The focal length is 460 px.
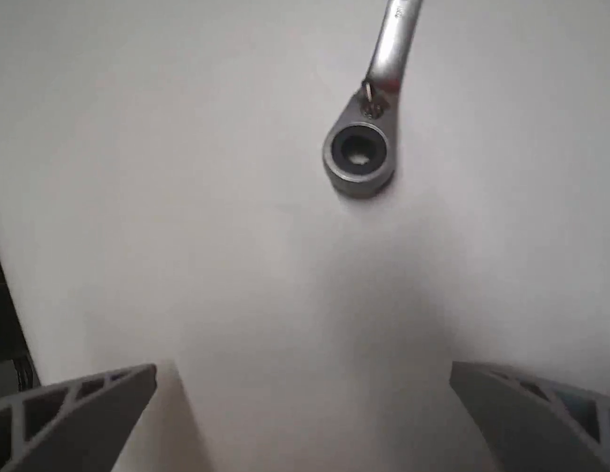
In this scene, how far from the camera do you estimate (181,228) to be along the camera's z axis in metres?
0.131

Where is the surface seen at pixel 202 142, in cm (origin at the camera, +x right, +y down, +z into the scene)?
(-2.9, -2.7, 13.0)

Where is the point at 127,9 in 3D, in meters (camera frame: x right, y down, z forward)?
(-0.055, -0.070, 0.136)

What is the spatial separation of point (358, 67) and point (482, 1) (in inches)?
1.48

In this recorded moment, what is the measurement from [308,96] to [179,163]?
4.2cm

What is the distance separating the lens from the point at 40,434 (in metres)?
0.068

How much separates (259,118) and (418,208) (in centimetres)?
5.0

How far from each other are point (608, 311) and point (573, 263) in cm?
1.5

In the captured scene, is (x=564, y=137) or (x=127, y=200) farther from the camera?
(x=127, y=200)

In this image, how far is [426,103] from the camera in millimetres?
119

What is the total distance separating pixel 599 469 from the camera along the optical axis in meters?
0.062

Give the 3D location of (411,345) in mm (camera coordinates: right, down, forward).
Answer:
(28, 29, 118)

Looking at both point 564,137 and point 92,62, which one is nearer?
point 564,137

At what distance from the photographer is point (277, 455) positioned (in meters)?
0.124

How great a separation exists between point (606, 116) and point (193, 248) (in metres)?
0.116

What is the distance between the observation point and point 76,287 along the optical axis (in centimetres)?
13.7

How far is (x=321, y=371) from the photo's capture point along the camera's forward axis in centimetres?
12.2

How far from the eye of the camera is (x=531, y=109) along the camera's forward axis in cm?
11.4

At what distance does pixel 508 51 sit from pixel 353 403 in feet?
0.333

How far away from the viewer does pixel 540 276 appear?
113mm
